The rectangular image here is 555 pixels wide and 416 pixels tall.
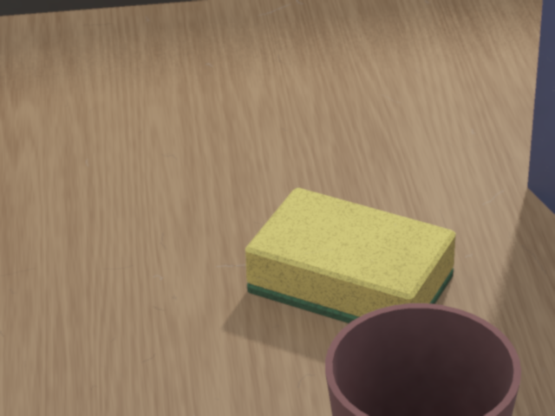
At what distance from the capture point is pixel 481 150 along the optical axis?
1.00m

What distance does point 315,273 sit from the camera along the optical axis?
86.5 centimetres

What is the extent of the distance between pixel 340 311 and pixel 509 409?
0.672 ft

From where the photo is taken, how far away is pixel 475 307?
88.4 centimetres

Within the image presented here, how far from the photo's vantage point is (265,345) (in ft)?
2.83

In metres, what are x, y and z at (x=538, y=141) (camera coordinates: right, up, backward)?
(0.144, 0.037, -0.941)

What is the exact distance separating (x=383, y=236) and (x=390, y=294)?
45mm

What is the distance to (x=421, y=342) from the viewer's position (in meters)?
0.73

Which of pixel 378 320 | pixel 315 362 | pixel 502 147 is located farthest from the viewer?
pixel 502 147

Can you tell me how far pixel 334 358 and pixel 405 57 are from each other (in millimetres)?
416

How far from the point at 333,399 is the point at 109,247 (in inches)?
10.85

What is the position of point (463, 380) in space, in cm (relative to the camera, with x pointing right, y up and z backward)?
(8.0, -7.4, -73.3)

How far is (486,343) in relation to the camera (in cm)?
71.5

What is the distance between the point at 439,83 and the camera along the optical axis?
1.06m

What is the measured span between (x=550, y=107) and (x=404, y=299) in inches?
5.85

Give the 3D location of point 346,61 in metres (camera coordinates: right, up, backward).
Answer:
(0.044, 0.092, -1.079)

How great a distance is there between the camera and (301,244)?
87.9 centimetres

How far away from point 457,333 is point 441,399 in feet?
0.12

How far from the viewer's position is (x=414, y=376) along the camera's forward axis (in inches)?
29.15

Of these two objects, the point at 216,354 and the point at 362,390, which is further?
the point at 216,354

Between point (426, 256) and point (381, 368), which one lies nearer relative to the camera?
point (381, 368)

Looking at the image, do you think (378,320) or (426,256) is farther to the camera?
(426,256)

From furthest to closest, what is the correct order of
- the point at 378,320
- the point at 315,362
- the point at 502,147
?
the point at 502,147 > the point at 315,362 > the point at 378,320
